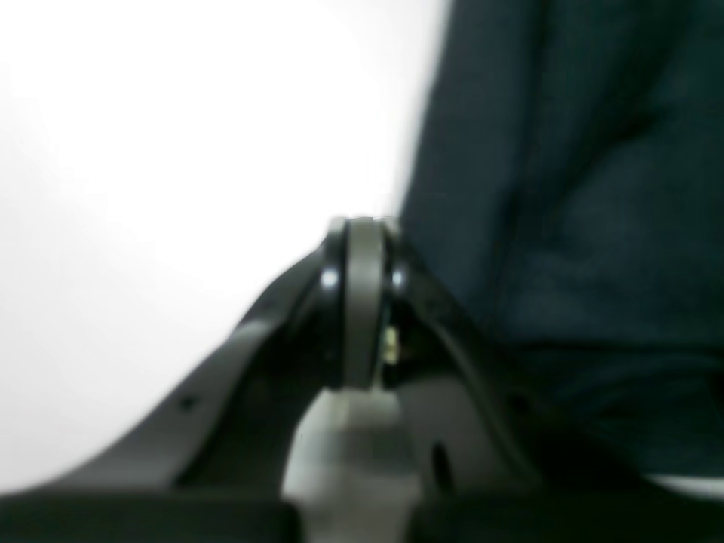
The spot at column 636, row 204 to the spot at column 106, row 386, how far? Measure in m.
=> Around 0.192 m.
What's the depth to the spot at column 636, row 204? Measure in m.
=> Around 0.141 m.
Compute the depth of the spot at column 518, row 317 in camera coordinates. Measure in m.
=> Around 0.137 m.
